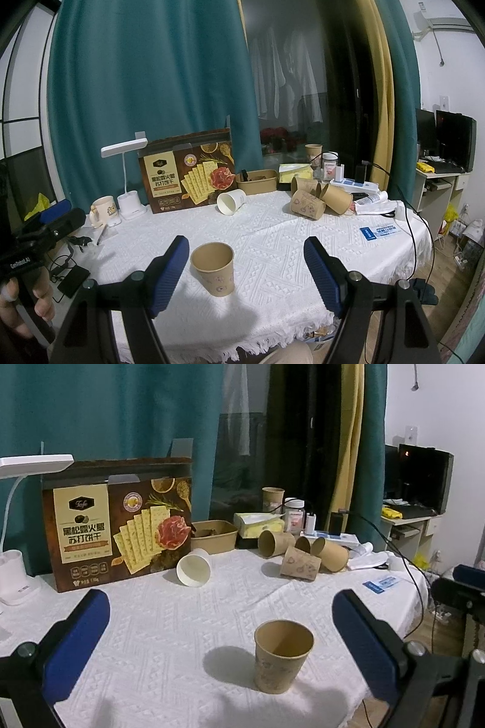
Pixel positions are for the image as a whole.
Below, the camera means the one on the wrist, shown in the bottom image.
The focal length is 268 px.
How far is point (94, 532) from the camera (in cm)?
48.8
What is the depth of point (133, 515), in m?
0.533
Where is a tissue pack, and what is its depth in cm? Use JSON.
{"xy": [260, 523], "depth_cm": 72.8}
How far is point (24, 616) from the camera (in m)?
0.365
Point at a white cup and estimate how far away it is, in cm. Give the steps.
Position in the image: (193, 568)
Endpoints: (175, 570), (211, 567)
Apparent span = √((211 - 175)² + (570 - 567)²) = 36 px
Real span ≈ 7.6 cm
Distance from the camera = focal length · real span / apparent span = 268 · 7.6 / 36 = 56.6 cm
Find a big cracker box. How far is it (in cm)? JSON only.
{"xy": [119, 528], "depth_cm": 52.0}
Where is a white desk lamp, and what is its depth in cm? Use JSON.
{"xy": [8, 574], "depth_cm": 40.2}
